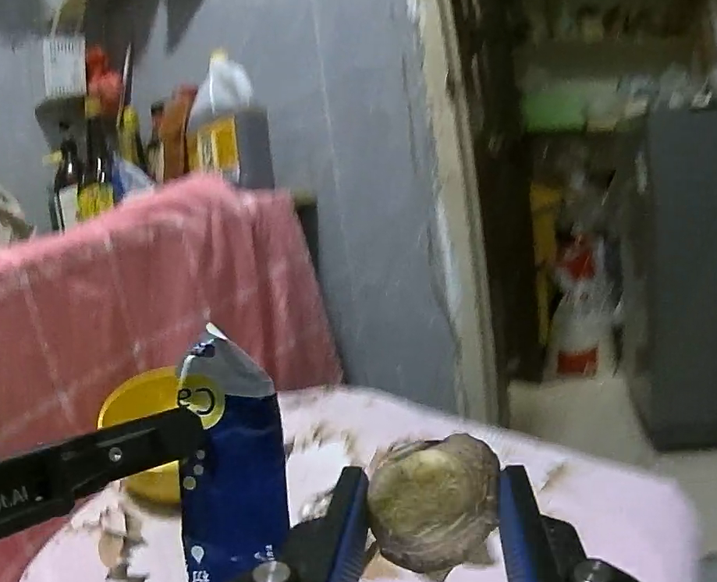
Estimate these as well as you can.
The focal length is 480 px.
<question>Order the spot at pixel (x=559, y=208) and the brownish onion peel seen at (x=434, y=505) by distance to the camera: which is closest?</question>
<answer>The brownish onion peel seen at (x=434, y=505).</answer>
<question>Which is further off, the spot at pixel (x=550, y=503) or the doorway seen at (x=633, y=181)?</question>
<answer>The doorway seen at (x=633, y=181).</answer>
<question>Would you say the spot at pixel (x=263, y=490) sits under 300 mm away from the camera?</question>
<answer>Yes.</answer>
